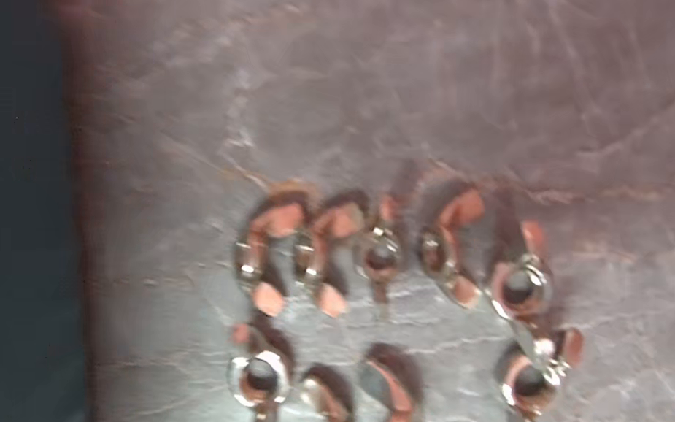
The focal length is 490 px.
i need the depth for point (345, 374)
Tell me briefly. Somewhere near 15.7 cm.
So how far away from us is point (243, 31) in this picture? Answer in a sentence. Point (243, 31) sits about 15.7 cm away.
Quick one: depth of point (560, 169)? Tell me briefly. Looks like 15.4 cm.
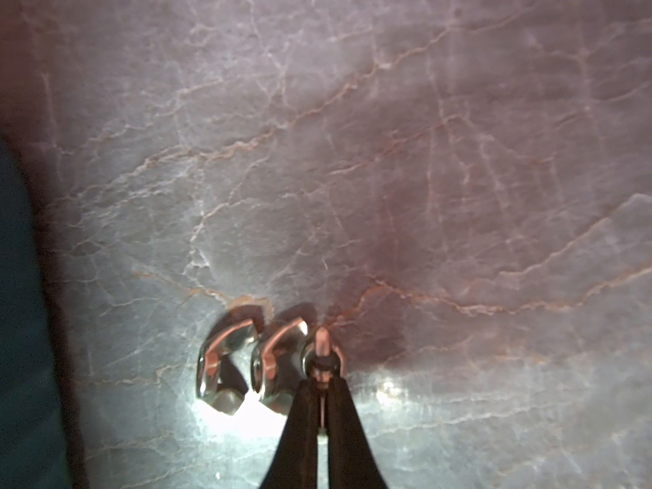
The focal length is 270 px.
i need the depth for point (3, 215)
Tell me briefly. Somewhere near 8.0 cm.
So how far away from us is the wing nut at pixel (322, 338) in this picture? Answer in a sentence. The wing nut at pixel (322, 338) sits about 9.6 cm away.
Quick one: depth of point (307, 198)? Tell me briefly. Looks like 9.2 cm.
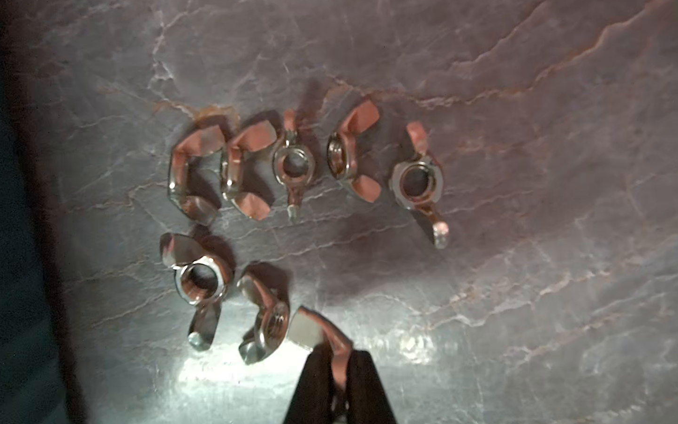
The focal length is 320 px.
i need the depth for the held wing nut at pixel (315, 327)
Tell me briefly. Somewhere near 12.7 cm.
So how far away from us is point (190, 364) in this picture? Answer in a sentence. Point (190, 364) sits about 13.1 cm away.
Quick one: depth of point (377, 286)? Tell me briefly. Looks like 12.6 cm.
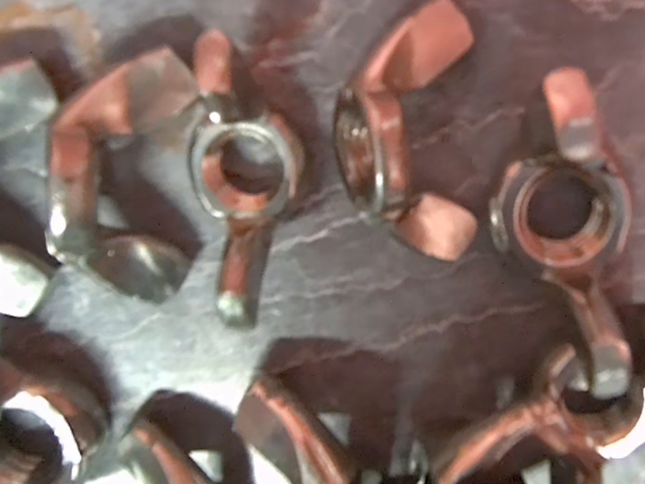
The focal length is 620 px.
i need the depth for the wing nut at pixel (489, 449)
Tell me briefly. Somewhere near 9.1 cm.
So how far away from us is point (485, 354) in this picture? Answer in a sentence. Point (485, 354) sits about 9.6 cm away.
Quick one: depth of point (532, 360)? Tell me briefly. Looks like 9.5 cm.
